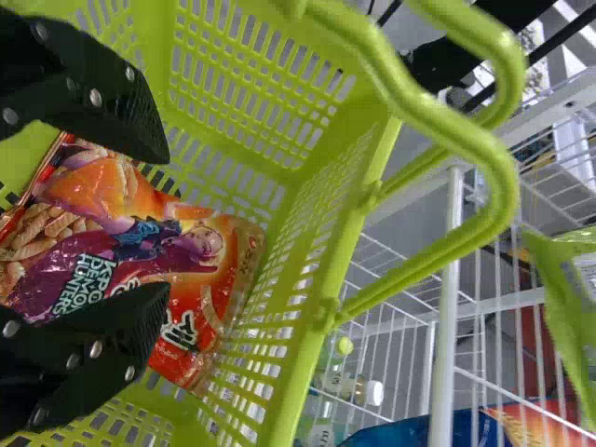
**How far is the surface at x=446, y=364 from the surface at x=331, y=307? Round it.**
roughly 10 cm

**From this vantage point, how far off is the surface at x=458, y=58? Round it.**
roughly 185 cm

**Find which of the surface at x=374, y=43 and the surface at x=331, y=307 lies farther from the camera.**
the surface at x=331, y=307

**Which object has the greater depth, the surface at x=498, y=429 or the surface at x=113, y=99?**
the surface at x=498, y=429

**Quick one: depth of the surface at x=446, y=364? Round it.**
roughly 23 cm

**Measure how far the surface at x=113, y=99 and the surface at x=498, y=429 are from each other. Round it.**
roughly 34 cm

